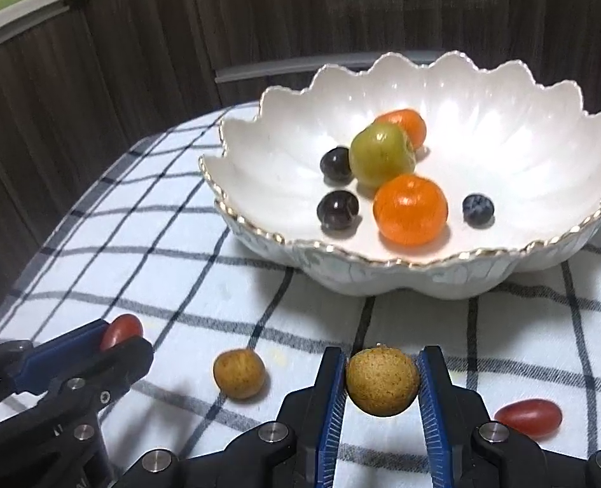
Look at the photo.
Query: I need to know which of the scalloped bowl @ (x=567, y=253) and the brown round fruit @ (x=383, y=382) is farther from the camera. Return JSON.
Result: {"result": "scalloped bowl"}
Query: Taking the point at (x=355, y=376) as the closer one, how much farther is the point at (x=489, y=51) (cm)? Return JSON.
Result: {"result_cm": 57.4}
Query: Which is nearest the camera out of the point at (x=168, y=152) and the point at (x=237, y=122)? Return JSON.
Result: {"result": "point at (x=237, y=122)"}
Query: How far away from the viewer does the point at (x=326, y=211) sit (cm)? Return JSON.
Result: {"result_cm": 25.0}
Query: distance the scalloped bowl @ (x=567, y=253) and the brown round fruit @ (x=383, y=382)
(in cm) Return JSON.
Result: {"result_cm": 12.2}
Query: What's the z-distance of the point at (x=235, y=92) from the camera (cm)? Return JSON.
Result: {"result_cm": 92.9}
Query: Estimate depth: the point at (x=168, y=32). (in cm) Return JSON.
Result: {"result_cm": 85.3}
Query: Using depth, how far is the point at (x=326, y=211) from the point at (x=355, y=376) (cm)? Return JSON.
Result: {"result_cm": 15.4}
